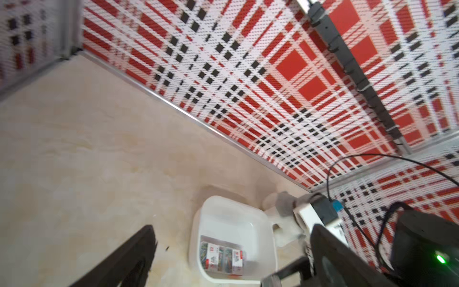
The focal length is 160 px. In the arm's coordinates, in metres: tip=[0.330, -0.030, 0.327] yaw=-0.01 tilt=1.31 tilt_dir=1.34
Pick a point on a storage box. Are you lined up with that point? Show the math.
Storage box: pixel (233, 216)
Where the gripper would land if lowered vertically: (116, 280)
Gap right in the image ≈ 0.247 m
Gap up in the image ≈ 0.149 m
Image right, in the arm's axes = (cos(yaw), sin(yaw)) = (cos(-0.01), sin(-0.01)) = (1.000, -0.010)
Image up, in the arm's axes = (-sin(yaw), cos(yaw)) = (0.010, 1.000)
Move = gap right × image right + gap up × image up = 0.247 × (1.000, -0.010) + 0.149 × (0.010, 1.000) = (0.248, 0.147) m
New position = tip + move = (0.330, -0.030) + (0.248, 0.147) = (0.578, 0.117) m
Length of the move = √(0.248² + 0.147²) = 0.288 m
Lined up (within 0.02 m)? 0.288 ≥ 0.02, so no
